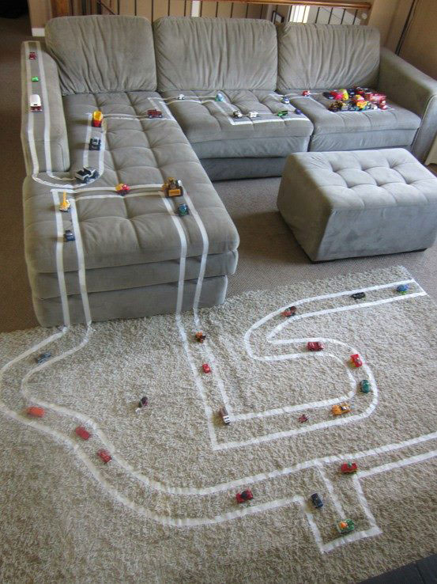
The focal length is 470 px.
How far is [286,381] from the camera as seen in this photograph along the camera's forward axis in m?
1.99

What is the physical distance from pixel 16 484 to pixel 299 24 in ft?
10.9

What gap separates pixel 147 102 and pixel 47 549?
252cm

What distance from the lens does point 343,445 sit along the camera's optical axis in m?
1.81

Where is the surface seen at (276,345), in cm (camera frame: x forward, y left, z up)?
(213, -26, -24)

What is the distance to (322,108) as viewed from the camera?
127 inches

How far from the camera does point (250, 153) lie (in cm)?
296

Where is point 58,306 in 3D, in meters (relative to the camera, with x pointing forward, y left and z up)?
(1.97, 0.67, -0.06)

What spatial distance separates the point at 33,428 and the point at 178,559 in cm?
69

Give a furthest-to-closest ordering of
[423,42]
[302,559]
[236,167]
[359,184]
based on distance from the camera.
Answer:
1. [423,42]
2. [236,167]
3. [359,184]
4. [302,559]

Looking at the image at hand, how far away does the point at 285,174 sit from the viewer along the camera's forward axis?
8.93ft

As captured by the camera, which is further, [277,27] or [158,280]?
[277,27]

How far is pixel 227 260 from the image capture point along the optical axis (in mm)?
2084

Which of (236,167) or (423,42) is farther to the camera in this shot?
(423,42)

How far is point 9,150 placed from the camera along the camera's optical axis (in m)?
3.08

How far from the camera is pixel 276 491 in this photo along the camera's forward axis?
165 centimetres

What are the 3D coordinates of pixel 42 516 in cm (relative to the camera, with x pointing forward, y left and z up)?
(151, 56, -71)

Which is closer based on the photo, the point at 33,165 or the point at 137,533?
the point at 137,533

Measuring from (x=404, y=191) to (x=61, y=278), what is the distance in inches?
71.1

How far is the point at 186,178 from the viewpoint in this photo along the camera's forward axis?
231 cm

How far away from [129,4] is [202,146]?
3.84 metres

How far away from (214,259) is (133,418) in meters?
0.74

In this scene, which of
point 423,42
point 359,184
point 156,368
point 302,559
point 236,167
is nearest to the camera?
point 302,559
